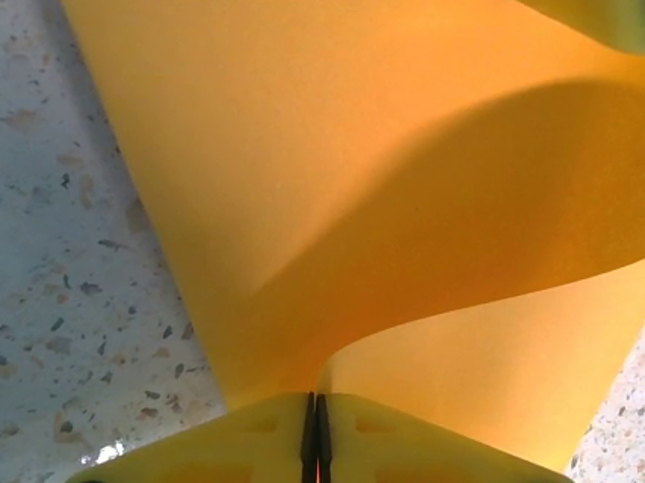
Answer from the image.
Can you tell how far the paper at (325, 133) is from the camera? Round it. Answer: 3 inches
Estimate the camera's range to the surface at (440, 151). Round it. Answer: 4 inches
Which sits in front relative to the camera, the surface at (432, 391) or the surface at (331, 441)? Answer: the surface at (331, 441)
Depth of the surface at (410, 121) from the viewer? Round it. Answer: 3 inches
